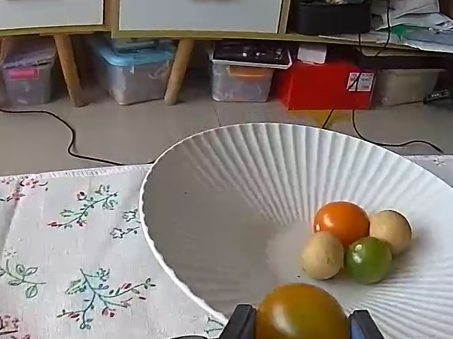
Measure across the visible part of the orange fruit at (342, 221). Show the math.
Actual span ≈ 3.3 cm
Endpoints: (319, 209), (368, 235)
Span in pixels = √((368 - 319)² + (235 - 209)²) = 55 px
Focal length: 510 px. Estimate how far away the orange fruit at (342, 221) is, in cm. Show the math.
Distance from the camera = focal length × actual span / span in pixels = 510 × 3.3 / 55 = 30.6 cm
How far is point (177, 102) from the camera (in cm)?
117.6
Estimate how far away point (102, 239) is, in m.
0.297
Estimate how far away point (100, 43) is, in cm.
109.4
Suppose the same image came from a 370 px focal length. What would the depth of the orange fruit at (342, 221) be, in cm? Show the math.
Distance from the camera = focal length × actual span / span in pixels = 370 × 3.3 / 55 = 22.2 cm
